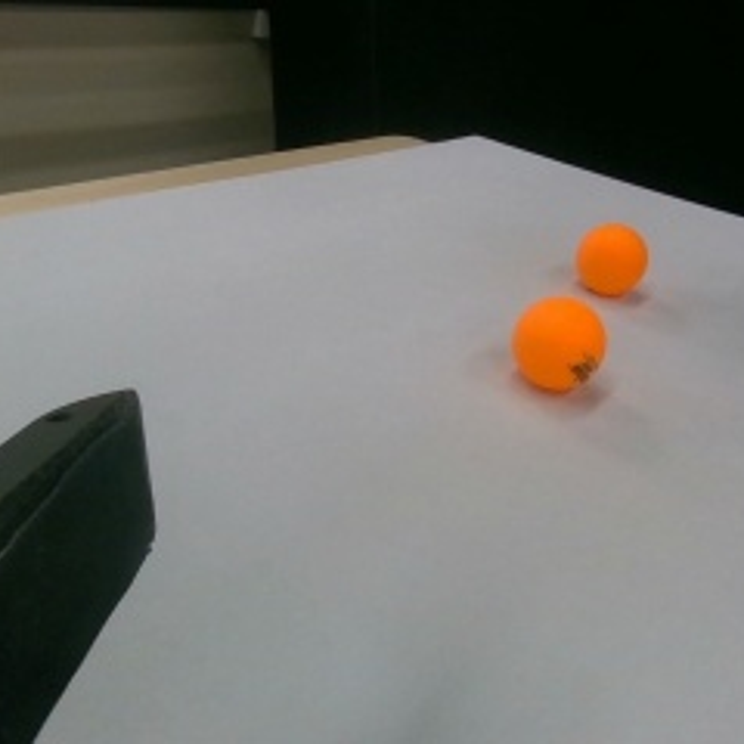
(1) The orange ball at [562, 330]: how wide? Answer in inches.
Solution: 1.5 inches
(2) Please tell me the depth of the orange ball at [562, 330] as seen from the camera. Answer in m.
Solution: 0.277 metres
